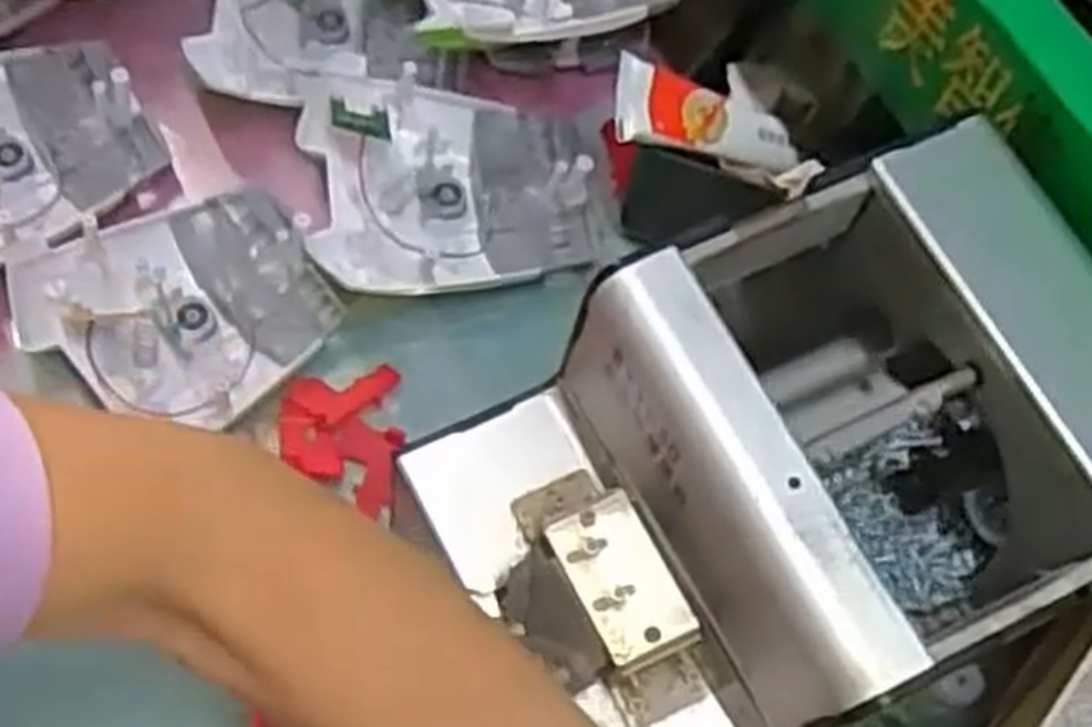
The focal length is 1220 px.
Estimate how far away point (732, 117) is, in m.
0.423
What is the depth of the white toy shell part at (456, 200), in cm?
47.2
